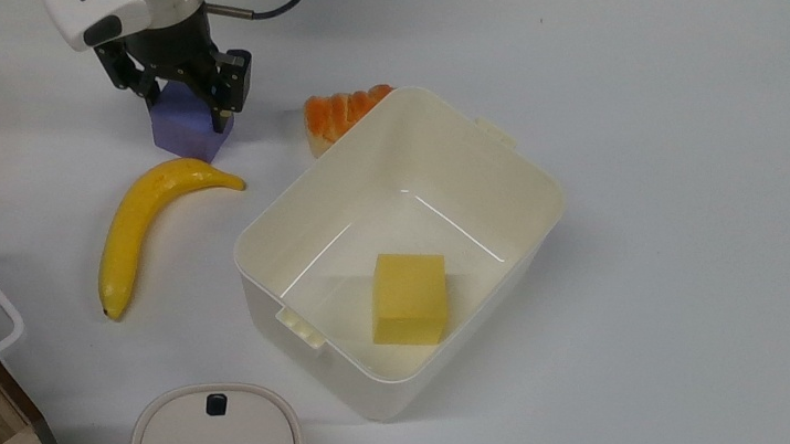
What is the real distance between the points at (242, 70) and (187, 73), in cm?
5.0
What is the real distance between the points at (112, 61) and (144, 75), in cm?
3.3
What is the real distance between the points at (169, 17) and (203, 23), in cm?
5.5
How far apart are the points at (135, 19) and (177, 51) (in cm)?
6.2
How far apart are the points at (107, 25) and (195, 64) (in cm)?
11.6
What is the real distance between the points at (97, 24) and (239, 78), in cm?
14.8
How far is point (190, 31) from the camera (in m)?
0.820
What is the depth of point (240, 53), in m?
0.869
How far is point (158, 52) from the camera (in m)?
0.827
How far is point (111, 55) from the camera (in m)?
0.890
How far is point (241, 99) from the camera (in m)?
0.901
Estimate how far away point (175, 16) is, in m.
0.784
